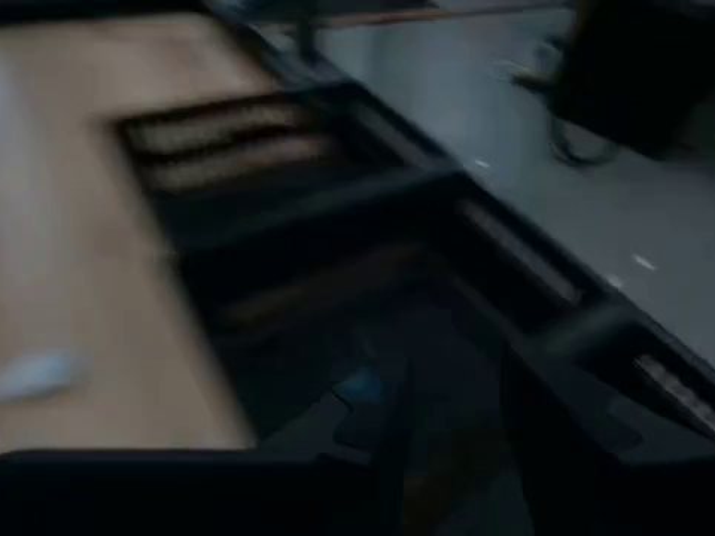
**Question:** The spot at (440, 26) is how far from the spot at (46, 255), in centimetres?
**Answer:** about 280.4 centimetres

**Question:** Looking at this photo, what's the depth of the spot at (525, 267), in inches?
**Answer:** about 8.7 inches

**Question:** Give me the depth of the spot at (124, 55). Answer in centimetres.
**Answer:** about 42.0 centimetres

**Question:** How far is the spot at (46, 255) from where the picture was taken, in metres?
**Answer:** about 0.260 metres

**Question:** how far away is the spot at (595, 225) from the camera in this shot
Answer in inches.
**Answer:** about 59.4 inches

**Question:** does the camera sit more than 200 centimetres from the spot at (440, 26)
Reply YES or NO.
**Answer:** YES

